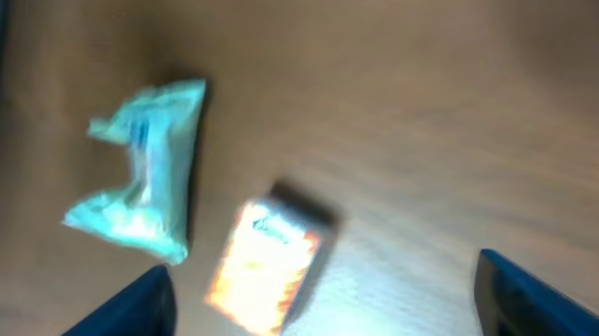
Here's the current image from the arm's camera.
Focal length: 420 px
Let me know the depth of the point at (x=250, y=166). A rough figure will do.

Around 29 centimetres.

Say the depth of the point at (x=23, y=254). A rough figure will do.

About 41 centimetres.

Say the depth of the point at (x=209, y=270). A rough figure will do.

31 centimetres from the camera.

